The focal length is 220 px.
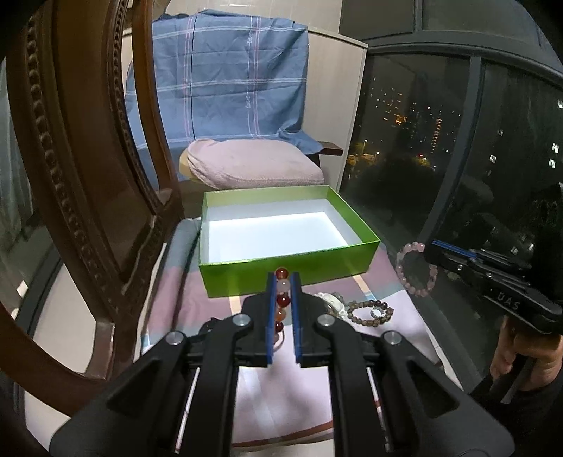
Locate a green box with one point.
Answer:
(292, 269)

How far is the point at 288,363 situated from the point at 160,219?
27.2 centimetres

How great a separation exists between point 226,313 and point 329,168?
1235 millimetres

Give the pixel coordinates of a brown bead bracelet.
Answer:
(369,311)

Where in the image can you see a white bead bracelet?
[329, 299]

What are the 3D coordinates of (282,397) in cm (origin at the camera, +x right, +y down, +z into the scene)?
(0.1, 19.7, 18.5)

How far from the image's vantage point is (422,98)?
2.259 ft

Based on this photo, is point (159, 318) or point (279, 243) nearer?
point (159, 318)

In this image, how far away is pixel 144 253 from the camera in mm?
231

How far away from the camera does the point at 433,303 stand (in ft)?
2.316

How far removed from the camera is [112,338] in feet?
0.424

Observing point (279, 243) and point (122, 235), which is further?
point (279, 243)

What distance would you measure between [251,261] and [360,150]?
120.4 cm

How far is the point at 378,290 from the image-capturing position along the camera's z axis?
0.328 m

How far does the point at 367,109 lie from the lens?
1097mm

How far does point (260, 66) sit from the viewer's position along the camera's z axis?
2.834 ft

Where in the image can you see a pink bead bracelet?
(415,269)

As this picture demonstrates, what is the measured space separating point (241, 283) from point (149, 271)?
12.9 cm

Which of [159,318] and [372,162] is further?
[372,162]

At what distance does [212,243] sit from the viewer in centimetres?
39.6

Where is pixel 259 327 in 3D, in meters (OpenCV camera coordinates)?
(-0.008, 0.038, 0.072)
